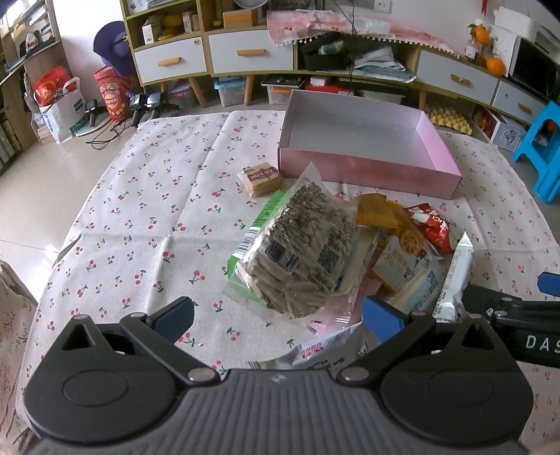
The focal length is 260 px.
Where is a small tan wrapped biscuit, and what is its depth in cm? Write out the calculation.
Location: (261, 177)
Endpoints: (244, 187), (278, 171)
Size in the image = sqrt((278 - 244)**2 + (187 - 171)**2) = 38 px
Physical size ~ 4.5 cm
Depth = focal length * physical size / size in the image = 260 * 4.5 / 38 = 30.8 cm
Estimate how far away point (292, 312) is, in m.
0.17
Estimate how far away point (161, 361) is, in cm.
6.3
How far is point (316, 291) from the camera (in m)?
0.17
